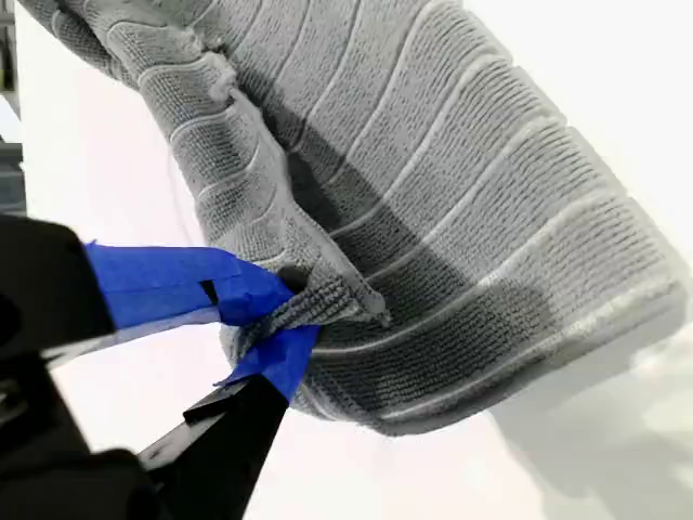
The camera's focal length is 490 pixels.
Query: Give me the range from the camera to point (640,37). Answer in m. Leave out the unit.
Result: 0.129
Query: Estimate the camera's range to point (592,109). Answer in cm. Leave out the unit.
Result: 13.8
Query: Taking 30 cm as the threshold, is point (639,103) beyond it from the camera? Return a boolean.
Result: false
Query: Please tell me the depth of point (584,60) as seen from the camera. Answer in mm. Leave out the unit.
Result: 138
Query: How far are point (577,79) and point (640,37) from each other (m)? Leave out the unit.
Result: 0.018
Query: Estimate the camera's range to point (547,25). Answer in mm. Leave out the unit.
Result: 143
